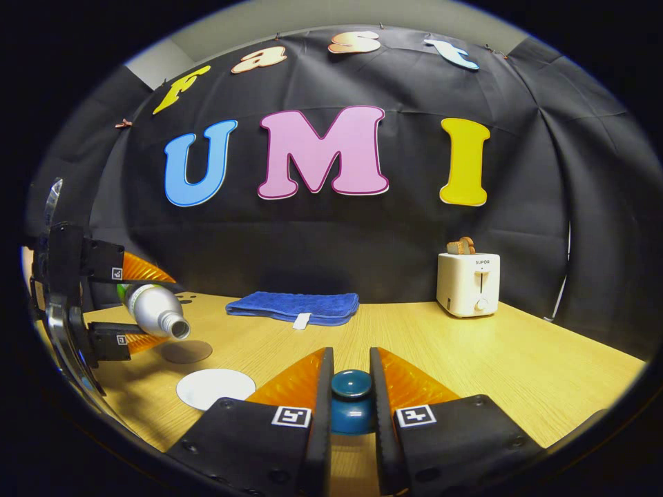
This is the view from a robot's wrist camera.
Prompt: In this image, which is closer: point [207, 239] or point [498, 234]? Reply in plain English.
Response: Point [498, 234].

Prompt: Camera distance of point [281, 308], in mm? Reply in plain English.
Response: Its depth is about 592 millimeters.

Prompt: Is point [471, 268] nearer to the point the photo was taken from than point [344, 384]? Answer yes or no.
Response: no

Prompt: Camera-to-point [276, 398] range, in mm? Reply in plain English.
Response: It's about 75 millimeters away.

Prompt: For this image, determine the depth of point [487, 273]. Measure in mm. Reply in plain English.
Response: Roughly 416 millimeters from the viewpoint.

